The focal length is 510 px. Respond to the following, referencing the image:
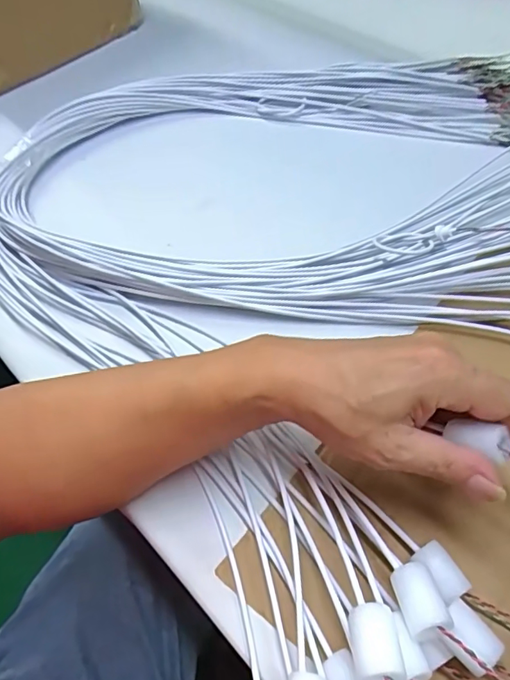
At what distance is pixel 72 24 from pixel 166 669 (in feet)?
3.02

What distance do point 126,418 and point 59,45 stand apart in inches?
34.24

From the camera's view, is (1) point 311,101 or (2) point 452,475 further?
(1) point 311,101

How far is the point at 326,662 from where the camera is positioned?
24.9 centimetres

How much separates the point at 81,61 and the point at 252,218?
34.5 centimetres

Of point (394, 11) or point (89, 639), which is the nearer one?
point (89, 639)

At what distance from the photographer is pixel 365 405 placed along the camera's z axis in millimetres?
247

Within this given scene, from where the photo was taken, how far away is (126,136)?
0.64 metres

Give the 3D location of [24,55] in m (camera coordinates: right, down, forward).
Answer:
(-0.392, -0.485, 0.982)

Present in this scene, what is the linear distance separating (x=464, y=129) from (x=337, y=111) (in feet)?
0.47

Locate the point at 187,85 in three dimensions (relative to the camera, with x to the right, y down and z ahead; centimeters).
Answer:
(-7.5, -29.3, 63.7)

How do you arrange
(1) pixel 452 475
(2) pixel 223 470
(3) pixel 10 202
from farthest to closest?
(3) pixel 10 202, (2) pixel 223 470, (1) pixel 452 475

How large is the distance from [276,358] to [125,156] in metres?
0.46

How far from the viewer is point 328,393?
0.839 feet

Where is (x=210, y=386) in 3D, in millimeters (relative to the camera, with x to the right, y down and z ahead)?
(-24, 27, 284)

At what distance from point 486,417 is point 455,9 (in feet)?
2.82

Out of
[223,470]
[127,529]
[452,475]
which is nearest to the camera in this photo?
[452,475]

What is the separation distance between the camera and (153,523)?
1.097ft

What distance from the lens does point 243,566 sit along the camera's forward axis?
30.7cm

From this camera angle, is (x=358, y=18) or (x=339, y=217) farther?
(x=358, y=18)

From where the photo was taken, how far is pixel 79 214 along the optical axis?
0.66 metres

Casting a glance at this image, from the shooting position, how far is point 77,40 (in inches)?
35.85

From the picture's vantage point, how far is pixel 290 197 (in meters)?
0.68
